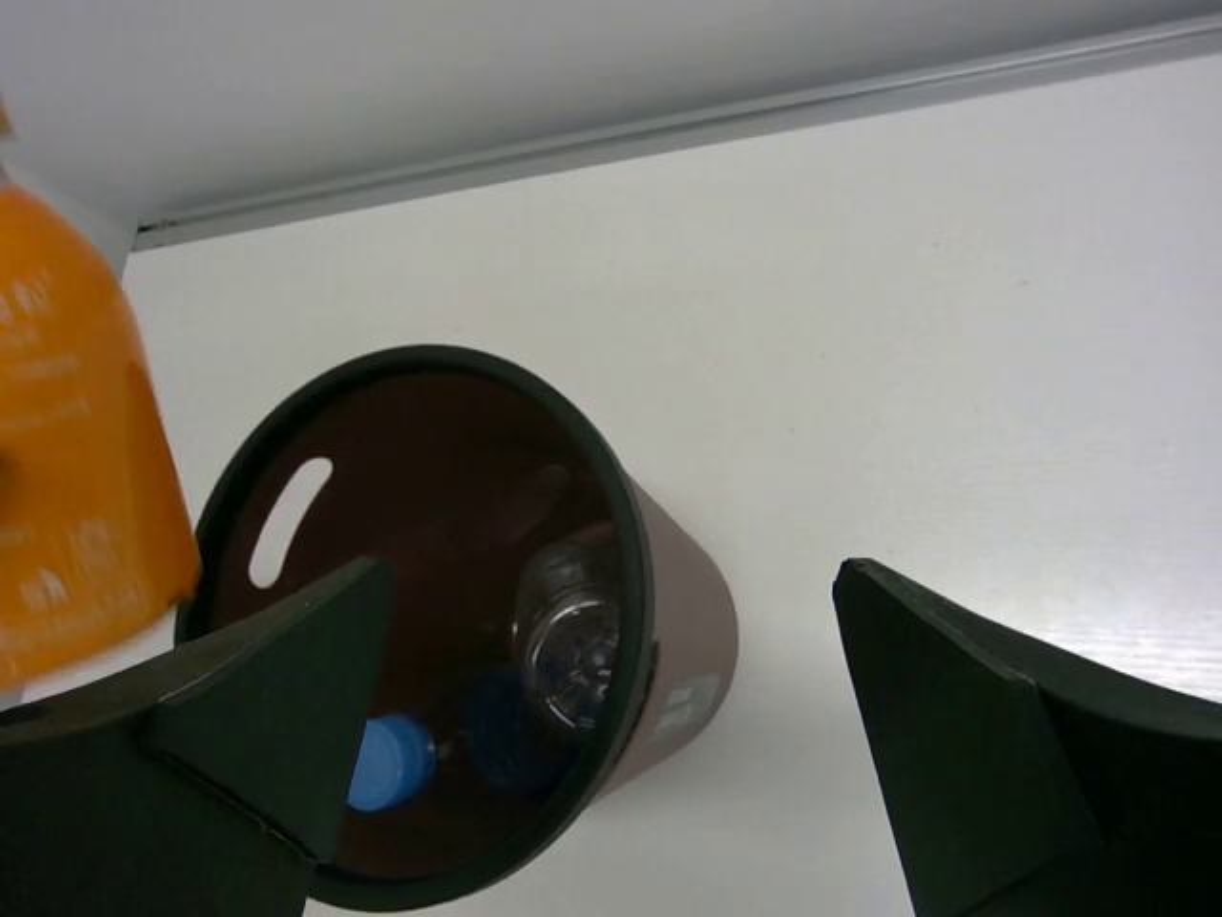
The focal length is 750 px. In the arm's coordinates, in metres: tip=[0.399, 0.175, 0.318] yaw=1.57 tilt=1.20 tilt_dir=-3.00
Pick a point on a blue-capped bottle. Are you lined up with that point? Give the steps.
Blue-capped bottle: pixel (396, 761)
Spot straight below the gripper: (813, 665)
Gap right in the picture ≈ -0.125 m
Gap up in the picture ≈ -0.041 m
Picture right, in the arm's axes = (cos(yaw), sin(yaw)) = (cos(1.57), sin(1.57)) = (0.001, 1.000)
Picture up, in the arm's axes = (-sin(yaw), cos(yaw)) = (-1.000, 0.001)
Move = gap right × picture right + gap up × picture up = -0.125 × (0.001, 1.000) + (-0.041) × (-1.000, 0.001) = (0.041, -0.125) m
Goal = tip + move = (0.399, 0.175) + (0.041, -0.125) = (0.440, 0.050) m
Distance to move = √(0.041² + (-0.125)²) = 0.132 m
Lined up (within 0.02 m)? 0.132 ≥ 0.02, so no
